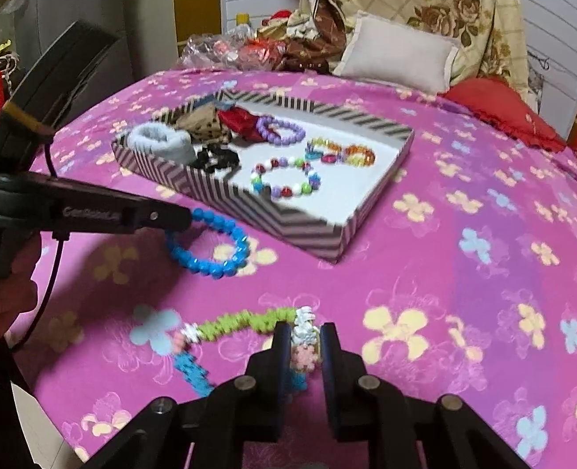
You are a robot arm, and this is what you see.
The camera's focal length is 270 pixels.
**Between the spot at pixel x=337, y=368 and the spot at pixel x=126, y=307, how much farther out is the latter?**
About 8.2 cm

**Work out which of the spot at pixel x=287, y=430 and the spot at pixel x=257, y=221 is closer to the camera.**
The spot at pixel x=287, y=430

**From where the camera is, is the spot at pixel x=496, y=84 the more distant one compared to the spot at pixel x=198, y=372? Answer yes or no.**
Yes

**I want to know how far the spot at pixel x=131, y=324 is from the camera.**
About 15.2 cm

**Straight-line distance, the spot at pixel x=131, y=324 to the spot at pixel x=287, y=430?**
About 12.0 cm

